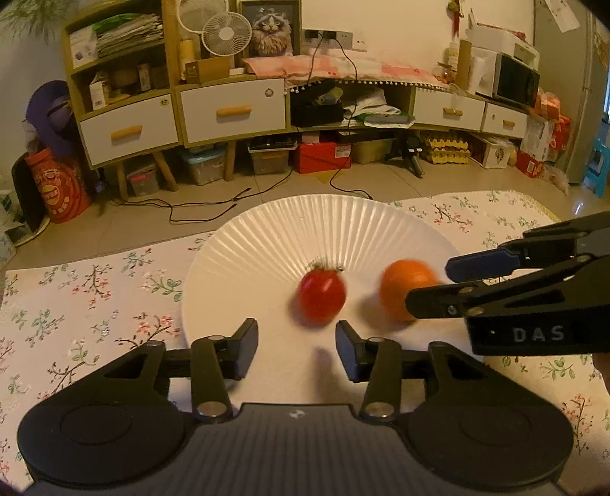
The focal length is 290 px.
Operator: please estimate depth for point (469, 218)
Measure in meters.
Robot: Approx. 0.297 m.
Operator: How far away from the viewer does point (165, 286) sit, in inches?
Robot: Approx. 9.0 in.
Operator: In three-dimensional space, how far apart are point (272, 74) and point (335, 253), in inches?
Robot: Approx. 33.2 in.
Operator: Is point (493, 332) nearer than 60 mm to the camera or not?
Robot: No.
